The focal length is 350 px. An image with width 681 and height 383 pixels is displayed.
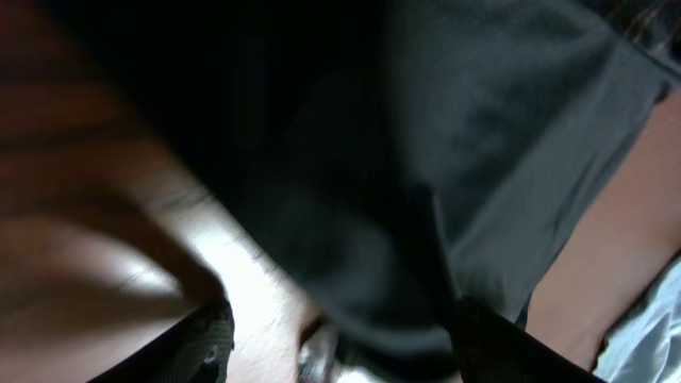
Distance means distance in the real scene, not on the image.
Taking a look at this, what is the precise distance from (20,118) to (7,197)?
15mm

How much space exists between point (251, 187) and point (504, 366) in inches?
2.64

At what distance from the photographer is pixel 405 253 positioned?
0.119 meters

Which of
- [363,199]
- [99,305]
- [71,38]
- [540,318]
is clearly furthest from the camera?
[540,318]

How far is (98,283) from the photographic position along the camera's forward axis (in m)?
0.078

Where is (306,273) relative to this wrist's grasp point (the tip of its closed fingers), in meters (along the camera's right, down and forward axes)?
(-0.010, -0.009, 0.008)

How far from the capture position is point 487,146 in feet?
0.394

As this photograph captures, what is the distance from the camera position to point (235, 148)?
79 millimetres

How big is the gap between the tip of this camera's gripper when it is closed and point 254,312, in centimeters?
2.6

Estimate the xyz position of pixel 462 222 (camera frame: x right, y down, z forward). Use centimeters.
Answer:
(4.5, 1.1, 12.9)

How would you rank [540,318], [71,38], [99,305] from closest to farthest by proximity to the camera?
[71,38] → [99,305] → [540,318]

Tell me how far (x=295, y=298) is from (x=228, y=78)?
6.8cm

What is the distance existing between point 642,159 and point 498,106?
0.131m

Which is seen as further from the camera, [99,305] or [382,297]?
[382,297]

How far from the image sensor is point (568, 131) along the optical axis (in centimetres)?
14.0

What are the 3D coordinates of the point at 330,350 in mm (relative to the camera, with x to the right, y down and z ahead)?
(-4, 57, 125)

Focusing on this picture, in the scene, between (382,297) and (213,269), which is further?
(382,297)

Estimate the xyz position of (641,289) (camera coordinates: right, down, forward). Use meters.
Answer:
(0.254, 0.083, 0.291)

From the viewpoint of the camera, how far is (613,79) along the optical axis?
14.0cm

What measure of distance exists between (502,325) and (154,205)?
3.16 inches

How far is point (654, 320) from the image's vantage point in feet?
1.118

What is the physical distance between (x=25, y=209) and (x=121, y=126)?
0.024m

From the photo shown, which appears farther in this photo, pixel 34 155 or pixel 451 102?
pixel 451 102

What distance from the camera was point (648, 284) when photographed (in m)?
0.296

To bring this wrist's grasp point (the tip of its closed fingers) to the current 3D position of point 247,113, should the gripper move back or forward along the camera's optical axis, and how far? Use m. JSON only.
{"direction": "back", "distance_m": 0.018}

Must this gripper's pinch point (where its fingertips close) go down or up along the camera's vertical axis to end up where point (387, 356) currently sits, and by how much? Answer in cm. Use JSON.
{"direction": "down", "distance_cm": 3.3}

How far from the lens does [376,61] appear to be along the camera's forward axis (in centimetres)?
8.6
